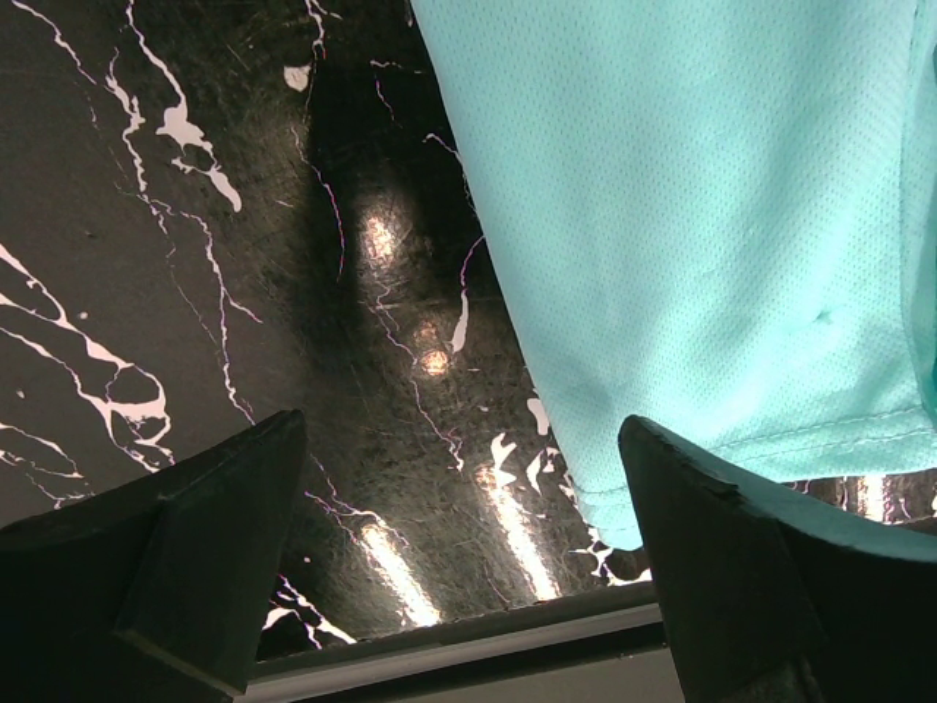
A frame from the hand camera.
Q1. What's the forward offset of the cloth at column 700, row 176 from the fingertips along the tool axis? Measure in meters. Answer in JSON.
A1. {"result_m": 0.033}

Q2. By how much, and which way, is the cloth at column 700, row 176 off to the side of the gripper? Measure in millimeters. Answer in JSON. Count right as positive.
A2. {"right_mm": 54}

